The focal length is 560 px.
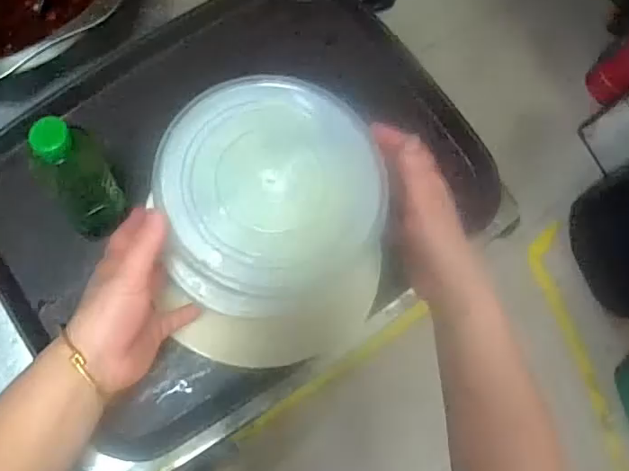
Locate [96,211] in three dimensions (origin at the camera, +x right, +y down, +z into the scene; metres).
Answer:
(-0.201, -0.024, 0.486)

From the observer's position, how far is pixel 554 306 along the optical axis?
1.45 meters

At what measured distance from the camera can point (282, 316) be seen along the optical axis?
537 millimetres

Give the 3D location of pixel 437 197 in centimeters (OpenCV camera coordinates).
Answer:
(9.2, -2.9, 40.2)

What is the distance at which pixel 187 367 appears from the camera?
548mm

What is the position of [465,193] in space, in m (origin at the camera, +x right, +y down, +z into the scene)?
(0.180, -0.051, 0.633)

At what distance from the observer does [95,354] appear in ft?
1.12

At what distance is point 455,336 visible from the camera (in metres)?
0.40

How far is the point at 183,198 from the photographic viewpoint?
39.0 centimetres

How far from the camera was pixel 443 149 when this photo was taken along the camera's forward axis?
636 mm

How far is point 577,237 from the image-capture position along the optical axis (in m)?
1.57

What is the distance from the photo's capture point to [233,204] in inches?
15.73
